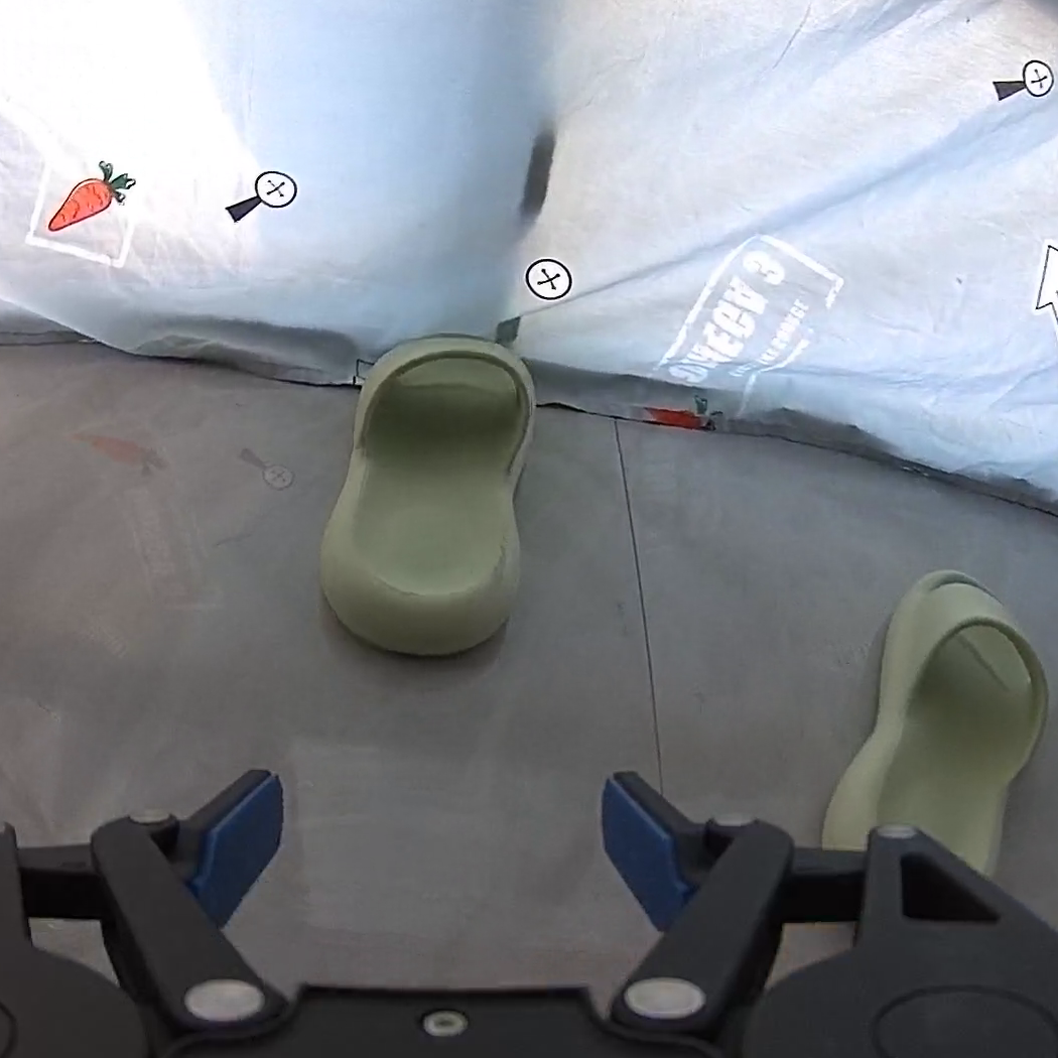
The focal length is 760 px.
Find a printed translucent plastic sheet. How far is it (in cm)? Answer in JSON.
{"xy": [901, 178], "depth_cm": 35.9}
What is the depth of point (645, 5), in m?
0.305
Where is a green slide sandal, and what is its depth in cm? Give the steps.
Location: (420, 542)
Endpoints: (343, 486), (512, 502)
Size in the image = sqrt((512 - 343)^2 + (502 - 486)^2) = 170 px
Physical size: about 8.8 cm
Distance = focal length * physical size / size in the image = 760 * 8.8 / 170 = 39.3 cm
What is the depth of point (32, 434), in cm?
43.3
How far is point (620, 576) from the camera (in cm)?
40.7
